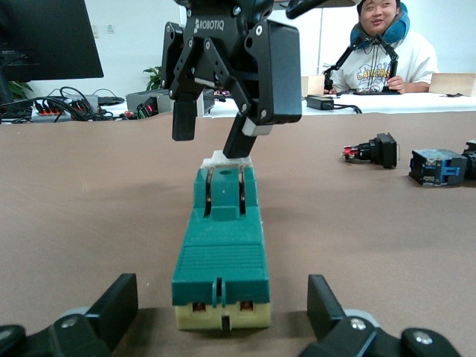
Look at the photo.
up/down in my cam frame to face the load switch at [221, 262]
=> To point right at the load switch at [221, 262], the image-frame shift for the gripper is up.
